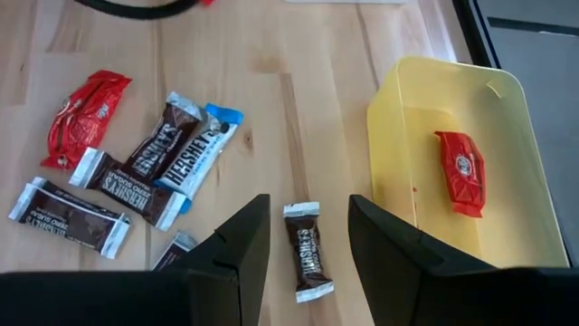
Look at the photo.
In image coordinates, the gripper lies on the following side of the yellow tub at x=437, y=95: left.
The direction the red candy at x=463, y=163 must move sideways to be horizontally centred in the image is left.
Sliding the yellow tub at x=437, y=95 over to the red candy would move it in the image in this vertical direction: down.
